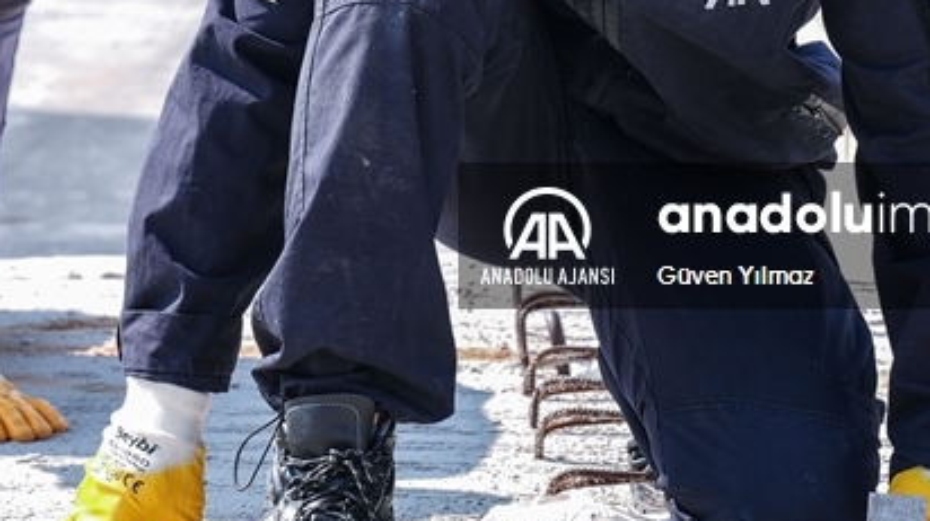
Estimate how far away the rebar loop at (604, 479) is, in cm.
310.7
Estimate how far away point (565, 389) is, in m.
3.52
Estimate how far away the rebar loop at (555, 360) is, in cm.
371.9
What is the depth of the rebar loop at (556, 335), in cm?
404.7
